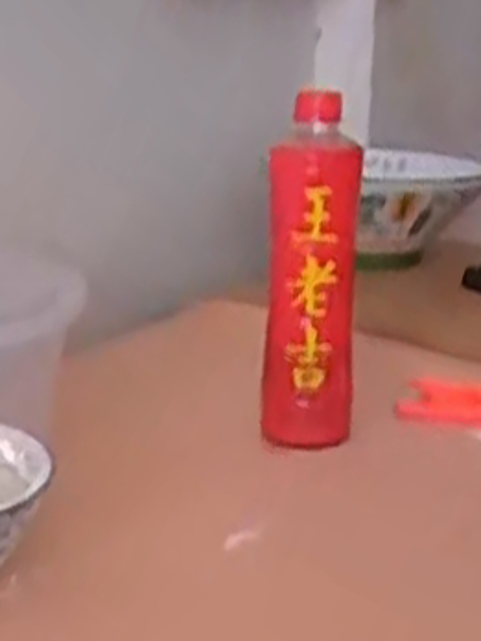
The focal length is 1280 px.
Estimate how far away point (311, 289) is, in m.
0.826
